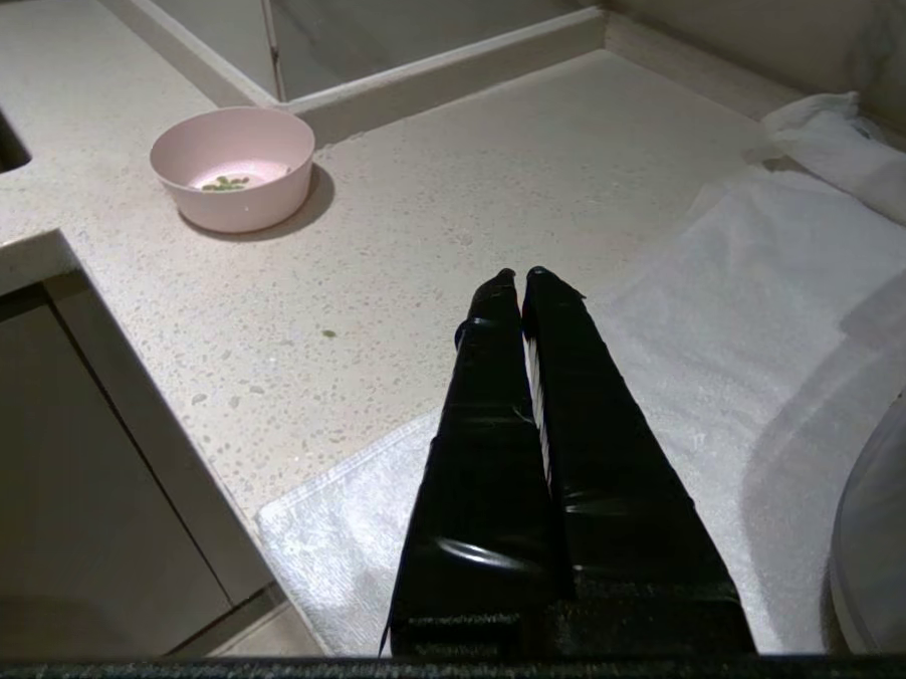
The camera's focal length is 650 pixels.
**Could you tell me the width of the small pink bowl? Answer in a sentence.**
The real width of the small pink bowl is roughly 0.119 metres.

**How far does the camera sit from the small pink bowl? Answer in a sentence.**
The small pink bowl is at a depth of 0.540 metres.

